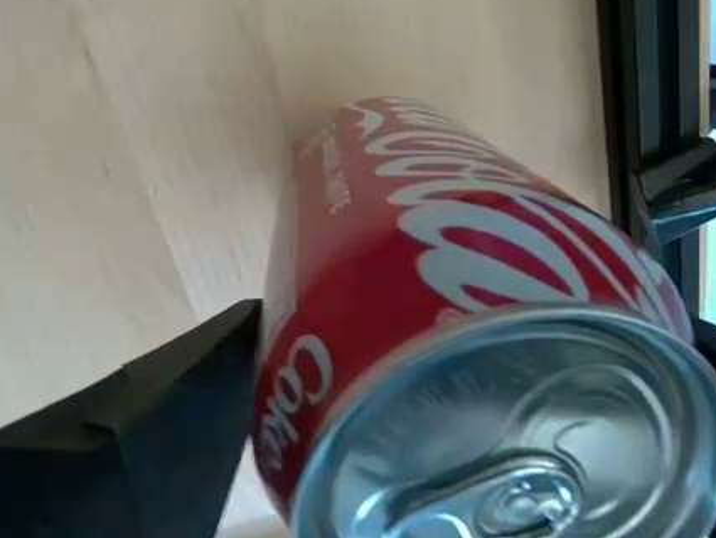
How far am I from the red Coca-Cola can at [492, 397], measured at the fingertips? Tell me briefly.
My estimate: 4.5 cm.
